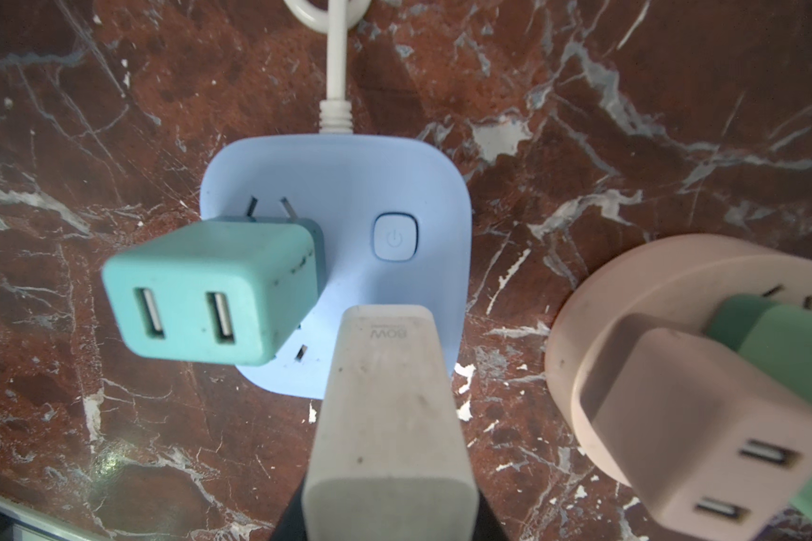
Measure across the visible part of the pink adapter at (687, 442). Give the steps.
Actual size ≈ 4.5 cm
Edge pixels: (645, 505), (744, 360)
Size in pixels = sqrt((744 - 645)^2 + (505 - 360)^2) = 176 px
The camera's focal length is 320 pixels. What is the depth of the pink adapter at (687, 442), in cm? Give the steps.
Distance = focal length * actual size / size in pixels = 320 * 4.5 / 176 = 8.2 cm
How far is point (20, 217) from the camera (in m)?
0.157
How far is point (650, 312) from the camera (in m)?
0.110
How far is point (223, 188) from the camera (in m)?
0.110
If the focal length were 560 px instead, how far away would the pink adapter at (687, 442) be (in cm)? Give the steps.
Distance = focal length * actual size / size in pixels = 560 * 4.5 / 176 = 14.3 cm
